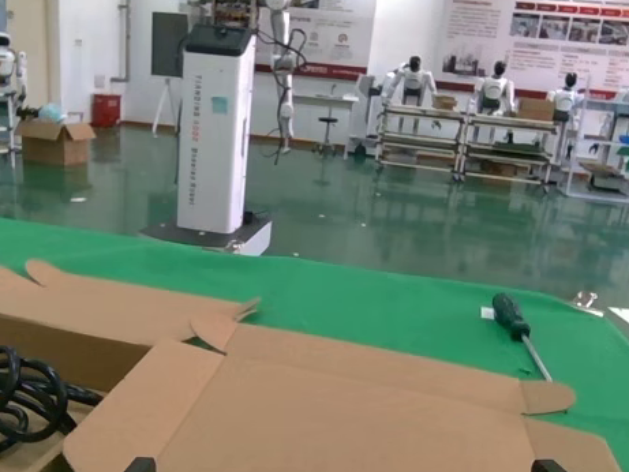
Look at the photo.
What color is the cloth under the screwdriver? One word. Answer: Green
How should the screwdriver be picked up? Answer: By its handle
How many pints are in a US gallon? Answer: Eight pints
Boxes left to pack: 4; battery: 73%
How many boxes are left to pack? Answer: There are 4 boxes left to pack.
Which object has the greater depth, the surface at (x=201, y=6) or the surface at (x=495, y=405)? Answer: The surface at (x=201, y=6)
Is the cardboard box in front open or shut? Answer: The cardboard box in front is open.
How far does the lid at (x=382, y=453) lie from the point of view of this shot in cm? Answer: 36 centimetres
